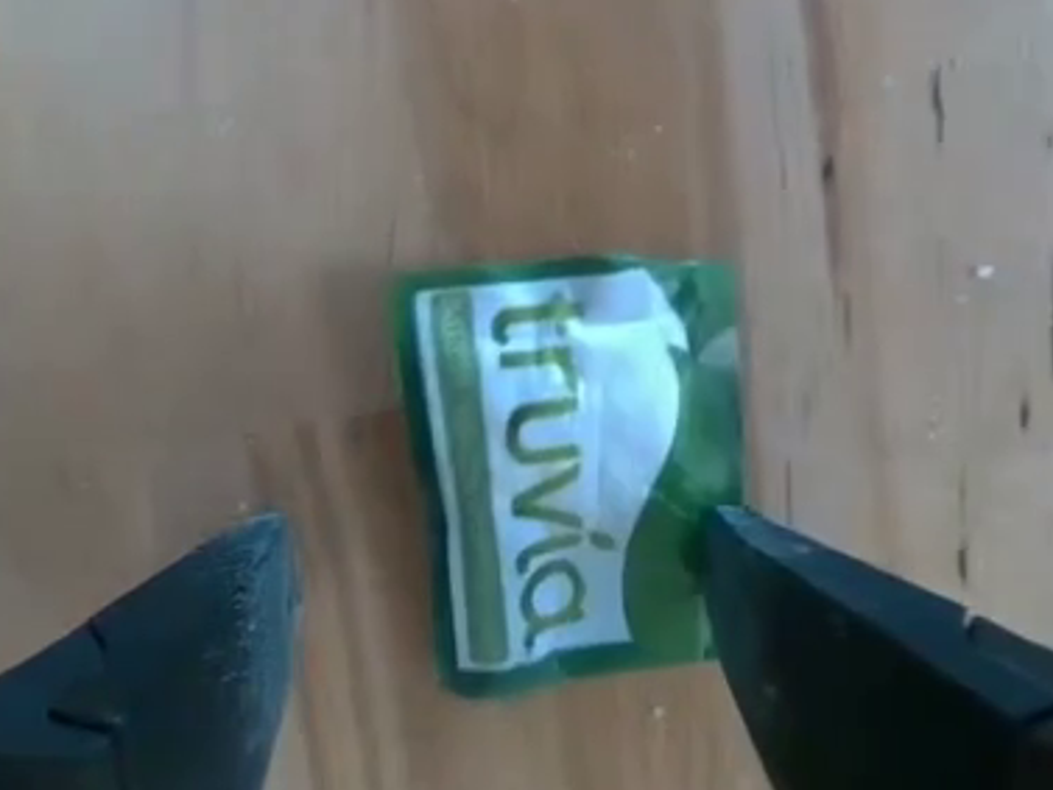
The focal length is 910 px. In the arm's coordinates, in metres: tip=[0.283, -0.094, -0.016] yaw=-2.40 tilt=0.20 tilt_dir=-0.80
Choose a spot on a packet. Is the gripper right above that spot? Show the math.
Packet: at (571, 470)
Where the gripper would land: (514, 539)
Error right in the picture ~ 0.005 m
Error up in the picture ~ 0.010 m
Picture right, in the arm's axes = (cos(yaw), sin(yaw)) = (cos(-2.40), sin(-2.40)) = (-0.737, -0.675)
Picture up, in the arm's axes = (-sin(yaw), cos(yaw)) = (0.675, -0.737)
Move = error right * picture right + error up * picture up = 0.005 * (-0.737, -0.675) + 0.010 * (0.675, -0.737) = (0.003, -0.011) m
Target = tip + move = (0.283, -0.094) + (0.003, -0.011) = (0.286, -0.105) m
Distance to move = sqrt(0.003**2 + (-0.011)**2) = 0.011 m
Lined up (within 0.02 m)? 0.011 < 0.02, so yes
